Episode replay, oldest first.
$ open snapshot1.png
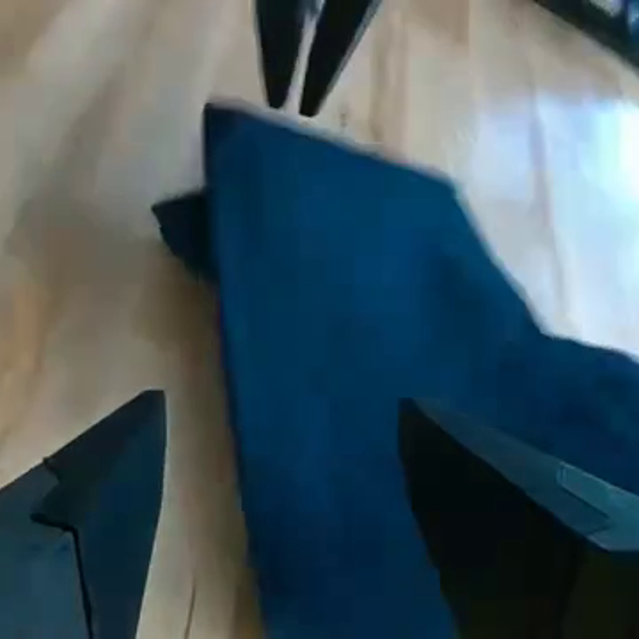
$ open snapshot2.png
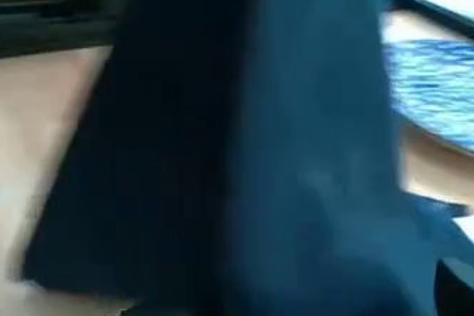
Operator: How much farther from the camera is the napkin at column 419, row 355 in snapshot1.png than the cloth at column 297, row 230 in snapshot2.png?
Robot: 8.9 centimeters
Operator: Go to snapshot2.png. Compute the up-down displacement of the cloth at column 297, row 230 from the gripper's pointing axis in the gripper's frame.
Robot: Up: 1.7 centimeters
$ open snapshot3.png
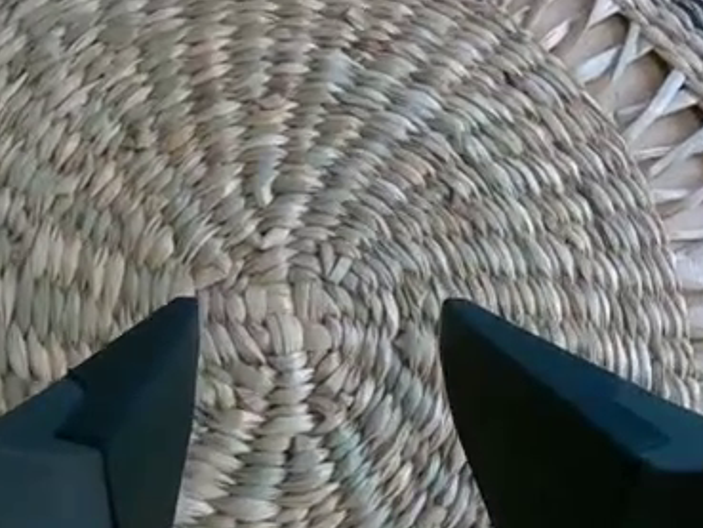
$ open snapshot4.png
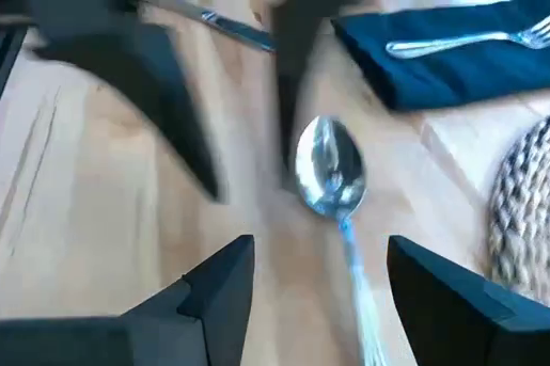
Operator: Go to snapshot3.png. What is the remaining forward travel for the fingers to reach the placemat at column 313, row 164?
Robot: 7.0 centimeters
